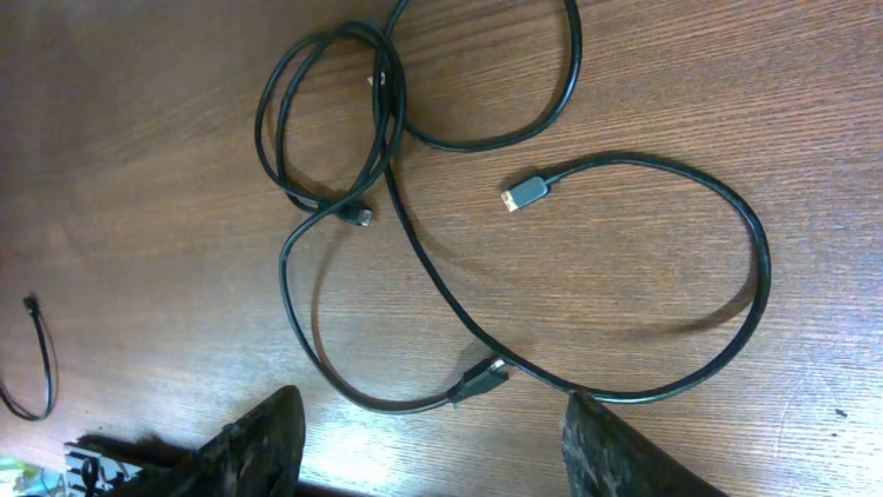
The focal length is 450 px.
### Please say distance from gripper finger tip until the small plug located at (531,188). Measure in inches. Digits only.
7.5

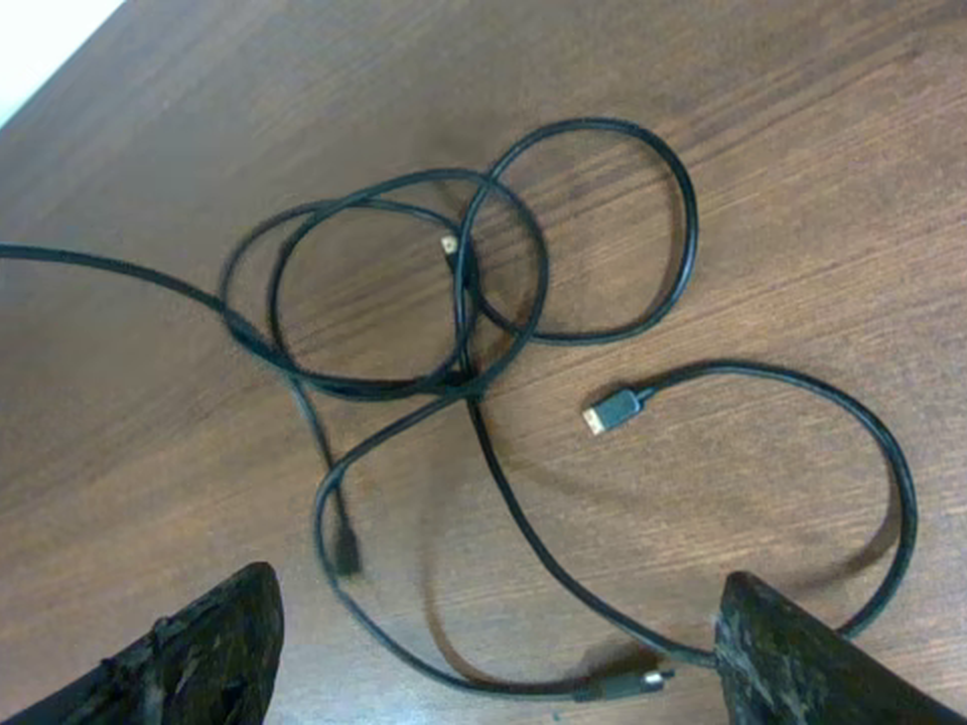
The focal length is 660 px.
### Please say distance from gripper finger tip until the small plug located at (619,405). Measure in inches. Digits only.
9.1

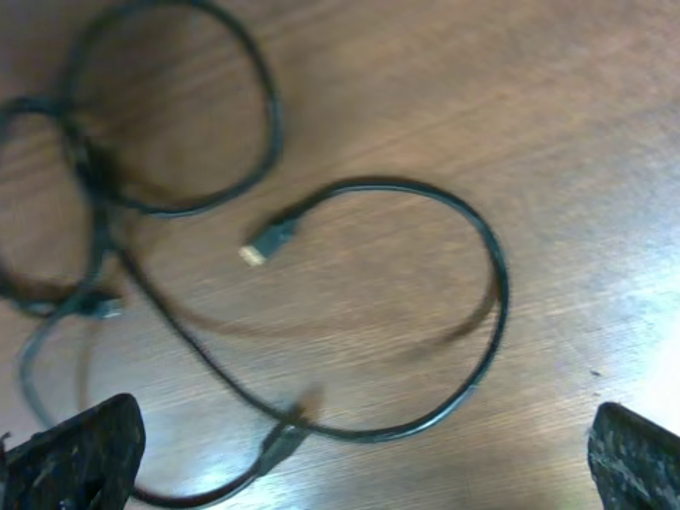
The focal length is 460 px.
### Please say distance from gripper finger tip until the small plug located at (278,233). Measure in inches. Digits only.
6.9

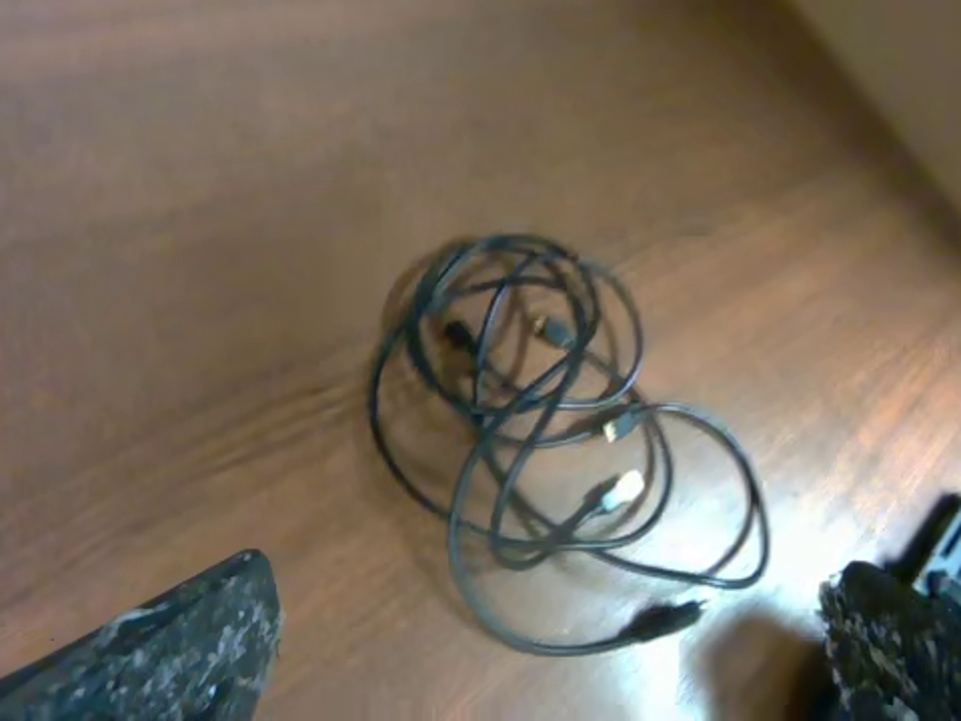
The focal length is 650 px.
### Please say distance from gripper finger tip until the small plug located at (661,619). Measure in inches. Digits only.
13.9

